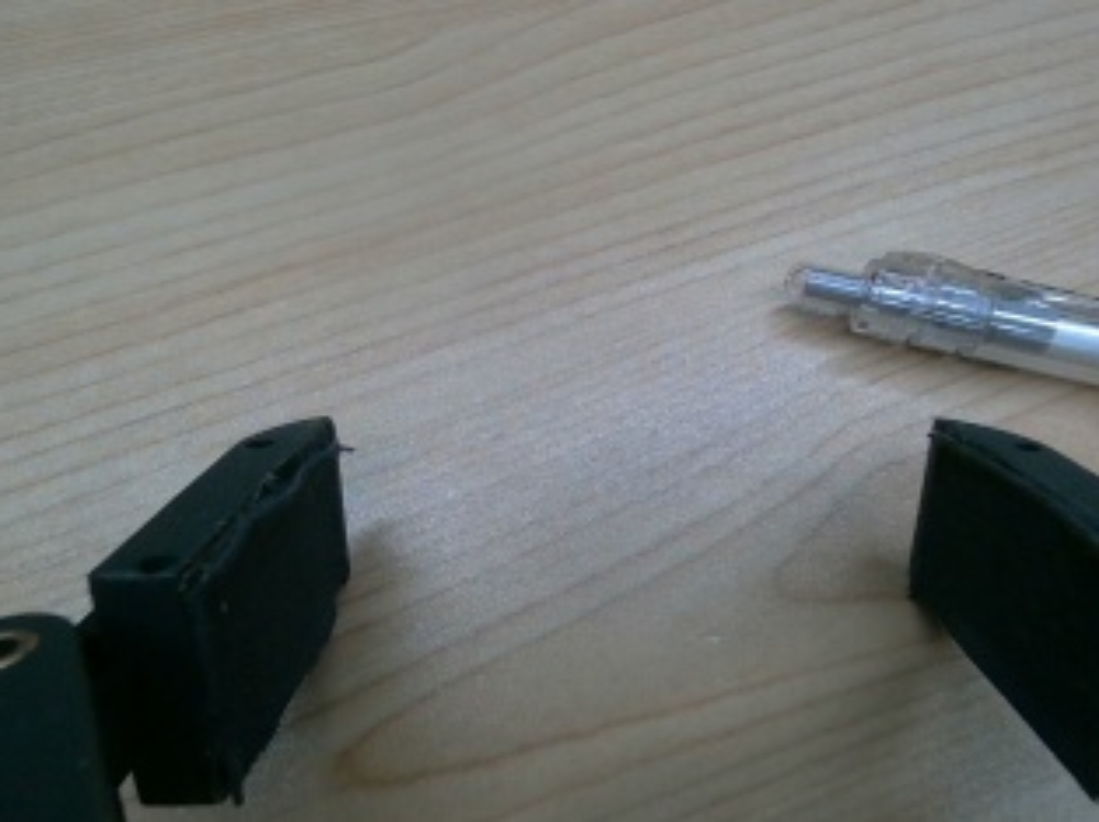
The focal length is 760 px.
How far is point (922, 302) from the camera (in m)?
0.116
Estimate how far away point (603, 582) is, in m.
0.103
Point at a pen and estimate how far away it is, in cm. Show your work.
Location: (936, 306)
Edges: (1039, 370), (1056, 292)
Size in the image = √((1056 - 1039)² + (370 - 292)²) = 80 px
Real size ≈ 1.3 cm
Distance = focal length · real size / size in the image = 760 · 1.3 / 80 = 12.3 cm
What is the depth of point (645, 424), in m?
0.115
